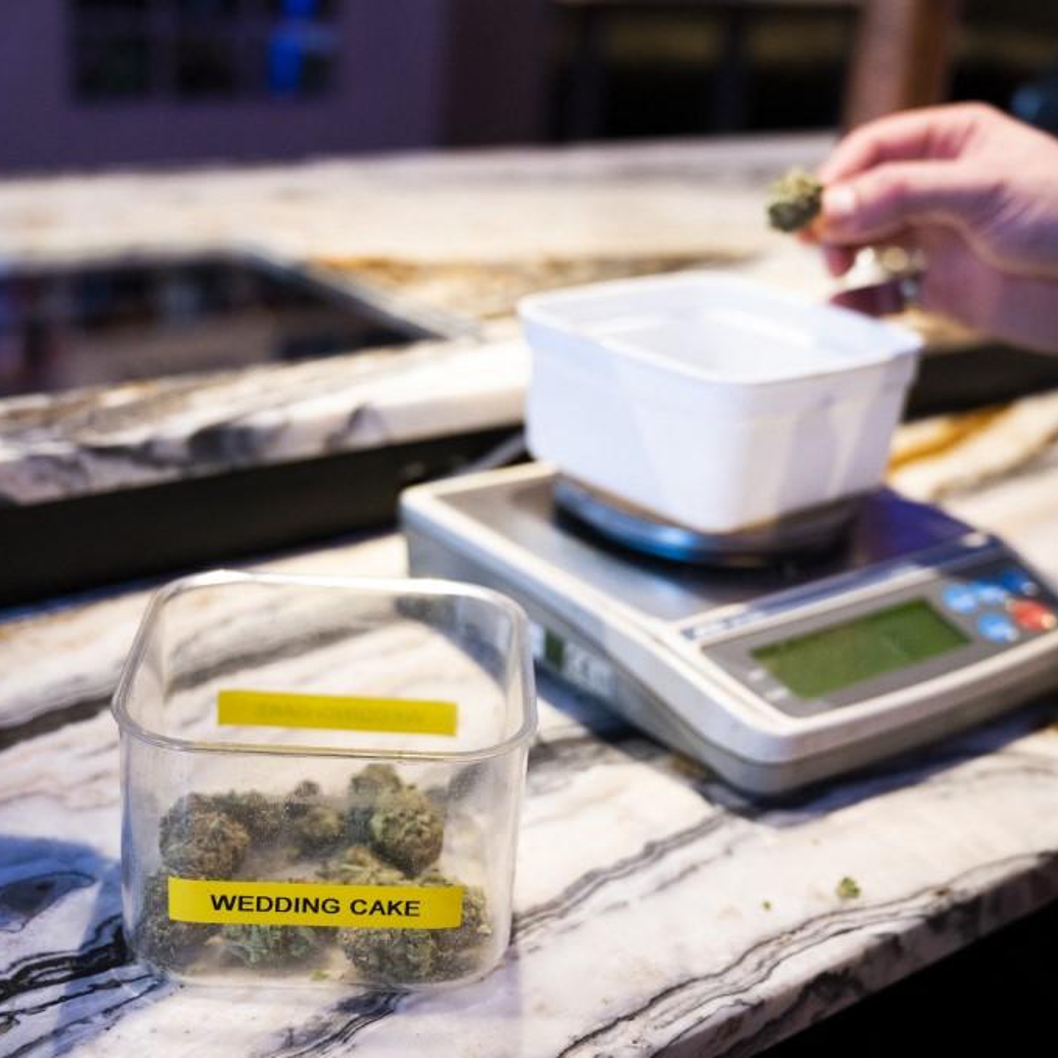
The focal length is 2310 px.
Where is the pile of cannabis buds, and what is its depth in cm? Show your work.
Position in the image: (318, 856)
Endpoints: (153, 875), (481, 892)
Span in the image = √((481 - 153)² + (892 - 875)²) = 328 px
True span ≈ 9.1 cm
Depth = focal length × true span / span in the image = 2310 × 9.1 / 328 = 64.1 cm
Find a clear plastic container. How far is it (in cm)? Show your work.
Position in the image: (322, 778)
Endpoints: (218, 979), (428, 581)
Span in the image = √((428 - 218)² + (979 - 581)²) = 450 px
True span ≈ 12.5 cm
Depth = focal length × true span / span in the image = 2310 × 12.5 / 450 = 64.2 cm
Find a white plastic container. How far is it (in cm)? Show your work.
Position in the image: (711, 397)
Endpoints: (532, 377), (900, 413)
Span in the image = √((900 - 532)² + (413 - 377)²) = 370 px
True span ≈ 12.3 cm
Depth = focal length × true span / span in the image = 2310 × 12.3 / 370 = 76.8 cm
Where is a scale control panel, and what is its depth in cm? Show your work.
Position in the image: (890, 635)
Endpoints: (733, 677), (1055, 596)
Span in the image = √((1055 - 733)² + (677 - 596)²) = 332 px
True span ≈ 11.0 cm
Depth = focal length × true span / span in the image = 2310 × 11.0 / 332 = 76.5 cm
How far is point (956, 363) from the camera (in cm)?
108.4
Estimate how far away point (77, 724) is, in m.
0.746
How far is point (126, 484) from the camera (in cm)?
82.0
